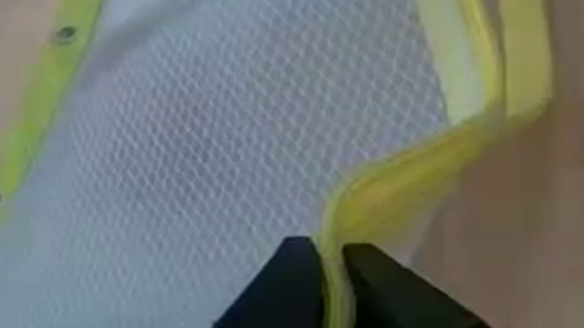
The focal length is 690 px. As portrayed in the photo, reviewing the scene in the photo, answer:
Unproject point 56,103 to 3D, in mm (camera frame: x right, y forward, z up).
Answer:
(-121, 345, 31)

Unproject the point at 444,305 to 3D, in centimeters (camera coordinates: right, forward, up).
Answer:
(1.7, 7.8, -1.6)

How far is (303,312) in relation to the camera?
0.077 metres

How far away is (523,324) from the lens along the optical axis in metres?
0.229

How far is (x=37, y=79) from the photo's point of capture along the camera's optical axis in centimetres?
36.3

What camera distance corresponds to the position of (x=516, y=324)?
0.753ft

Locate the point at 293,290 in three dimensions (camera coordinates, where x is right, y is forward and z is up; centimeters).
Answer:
(0.0, 8.2, -1.5)

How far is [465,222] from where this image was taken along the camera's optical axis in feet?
0.821

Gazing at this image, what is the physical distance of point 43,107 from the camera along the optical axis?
34.9 cm

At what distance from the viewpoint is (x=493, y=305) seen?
0.235m

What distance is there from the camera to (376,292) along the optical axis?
82 mm

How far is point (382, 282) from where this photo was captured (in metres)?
0.085
